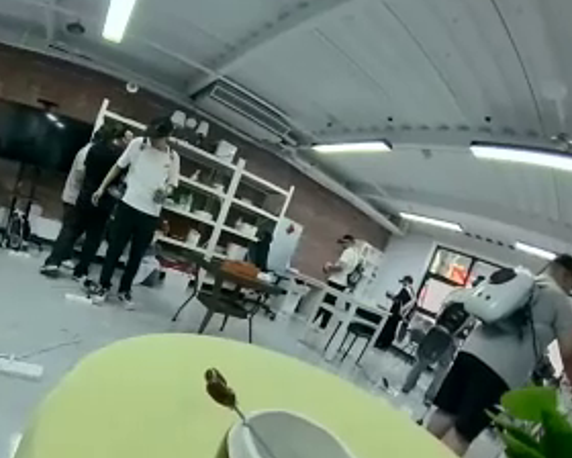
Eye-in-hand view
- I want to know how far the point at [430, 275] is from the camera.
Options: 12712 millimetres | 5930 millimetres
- 5930 millimetres
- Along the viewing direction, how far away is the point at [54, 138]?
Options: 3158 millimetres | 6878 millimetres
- 3158 millimetres
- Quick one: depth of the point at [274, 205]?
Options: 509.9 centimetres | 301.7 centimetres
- 509.9 centimetres
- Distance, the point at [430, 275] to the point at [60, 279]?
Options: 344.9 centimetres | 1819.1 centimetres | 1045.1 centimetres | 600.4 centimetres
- 600.4 centimetres
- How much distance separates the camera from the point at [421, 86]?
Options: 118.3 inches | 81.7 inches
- 118.3 inches
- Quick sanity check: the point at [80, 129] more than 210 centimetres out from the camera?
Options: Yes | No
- Yes
